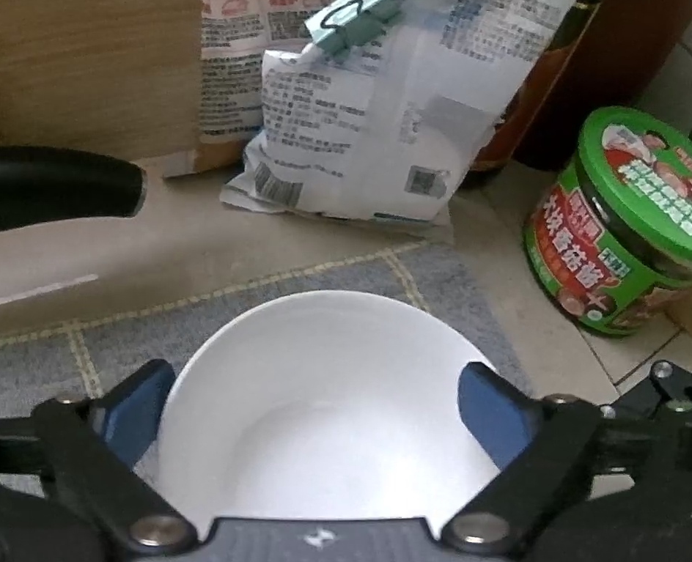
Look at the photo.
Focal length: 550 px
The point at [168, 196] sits 0.24 metres from the camera.
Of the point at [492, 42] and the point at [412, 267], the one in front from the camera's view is the point at [492, 42].
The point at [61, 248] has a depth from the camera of 0.21 metres.
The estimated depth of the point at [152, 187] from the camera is 0.24 metres.
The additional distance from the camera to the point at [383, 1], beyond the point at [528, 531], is 0.11 metres.
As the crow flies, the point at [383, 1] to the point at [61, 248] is 0.16 metres.
